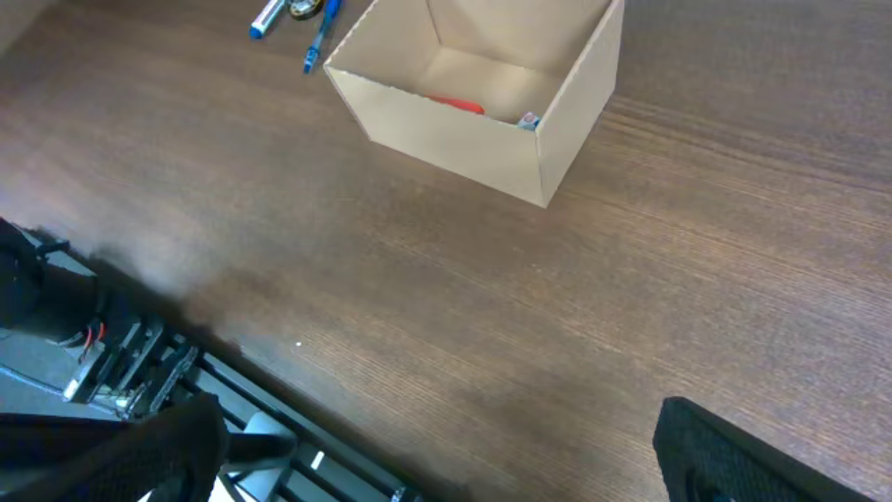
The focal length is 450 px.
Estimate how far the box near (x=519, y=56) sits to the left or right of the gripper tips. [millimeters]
71 mm to the right
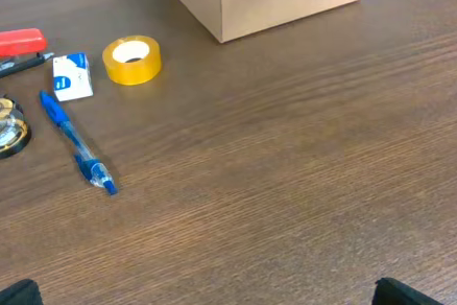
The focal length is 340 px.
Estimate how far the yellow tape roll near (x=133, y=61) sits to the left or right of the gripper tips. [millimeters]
74 mm to the left
